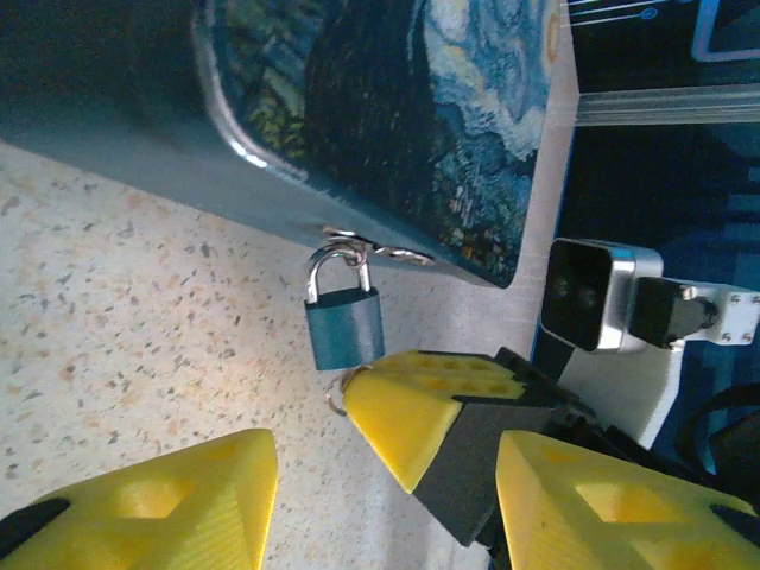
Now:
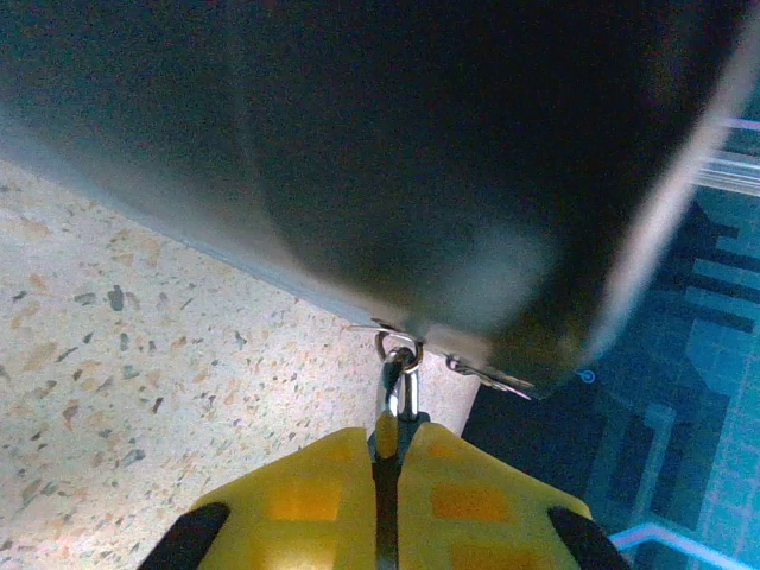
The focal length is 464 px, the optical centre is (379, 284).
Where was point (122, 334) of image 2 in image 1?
[211, 272]
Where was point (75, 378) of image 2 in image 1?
[191, 296]
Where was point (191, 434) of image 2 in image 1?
[262, 344]
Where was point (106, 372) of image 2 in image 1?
[206, 294]
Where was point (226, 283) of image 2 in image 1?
[267, 242]
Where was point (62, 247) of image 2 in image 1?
[175, 220]
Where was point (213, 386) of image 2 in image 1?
[270, 313]
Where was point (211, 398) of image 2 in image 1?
[271, 322]
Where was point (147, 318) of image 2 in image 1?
[224, 263]
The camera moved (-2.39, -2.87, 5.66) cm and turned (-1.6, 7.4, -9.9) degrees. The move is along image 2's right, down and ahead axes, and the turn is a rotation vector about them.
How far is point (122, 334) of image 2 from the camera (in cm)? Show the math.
In image 1: (211, 272)
Lens distortion: small
Without the rotation = (211, 272) rotated by (1.6, -7.4, 9.9) degrees = (145, 222)
Shift in y = 222 - 334 = -112 px
Pixels from centre = 222 - 284 = -62 px
Depth = (focal length * move down - pixels from centre * move ahead) / shift = (464 * (-2.87) - (-62) * 5.66) / (-112) = (-1331.68 - (-350.92)) / (-112) = -980.76 / (-112) = 8.8 cm
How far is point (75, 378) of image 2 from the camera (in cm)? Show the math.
In image 1: (191, 296)
Lens distortion: small
Without the rotation = (191, 296) rotated by (1.6, -7.4, 9.9) degrees = (119, 243)
Shift in y = 243 - 378 = -135 px
Pixels from centre = 243 - 284 = -41 px
Depth = (focal length * move down - pixels from centre * move ahead) / shift = (464 * (-2.87) - (-41) * 5.66) / (-135) = (-1331.68 - (-232.06)) / (-135) = -1099.62 / (-135) = 8.1 cm
